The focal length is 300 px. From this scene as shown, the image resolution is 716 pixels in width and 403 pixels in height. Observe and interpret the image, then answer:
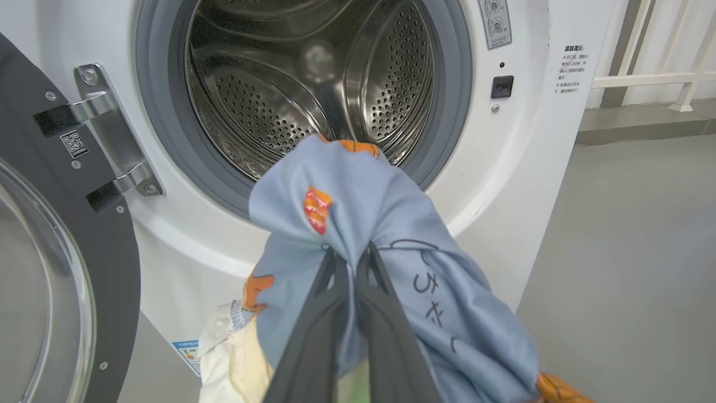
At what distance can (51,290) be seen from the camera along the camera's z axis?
0.209 metres

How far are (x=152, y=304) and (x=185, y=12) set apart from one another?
0.360 m

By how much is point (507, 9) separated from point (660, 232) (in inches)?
33.14

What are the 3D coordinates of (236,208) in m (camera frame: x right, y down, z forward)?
(-0.143, 0.009, 0.358)

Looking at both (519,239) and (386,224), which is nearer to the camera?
(386,224)

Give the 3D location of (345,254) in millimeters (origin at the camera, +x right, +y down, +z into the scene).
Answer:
(-4, 16, 93)

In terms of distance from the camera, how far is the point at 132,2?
23.3cm

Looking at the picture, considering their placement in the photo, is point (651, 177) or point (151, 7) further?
point (651, 177)

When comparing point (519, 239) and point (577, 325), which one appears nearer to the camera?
point (519, 239)

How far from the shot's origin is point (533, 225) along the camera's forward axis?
39.8 centimetres

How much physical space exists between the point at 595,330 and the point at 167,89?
0.756m

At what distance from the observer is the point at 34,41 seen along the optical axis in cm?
22.5

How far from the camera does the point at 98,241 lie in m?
0.256

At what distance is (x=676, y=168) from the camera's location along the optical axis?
984 mm

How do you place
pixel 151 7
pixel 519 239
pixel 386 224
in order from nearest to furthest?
pixel 386 224 → pixel 151 7 → pixel 519 239

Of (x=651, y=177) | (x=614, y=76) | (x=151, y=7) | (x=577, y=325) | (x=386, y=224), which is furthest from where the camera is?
(x=614, y=76)

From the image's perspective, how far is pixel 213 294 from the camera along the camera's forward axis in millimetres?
402

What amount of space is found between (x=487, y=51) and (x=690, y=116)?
157.3 centimetres

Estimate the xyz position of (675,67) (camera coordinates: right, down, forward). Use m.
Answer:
(1.327, -0.559, 1.156)

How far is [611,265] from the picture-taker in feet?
2.199

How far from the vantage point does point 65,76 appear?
25.0cm

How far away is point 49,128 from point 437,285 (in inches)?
11.87

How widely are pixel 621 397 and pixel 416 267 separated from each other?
58.9cm
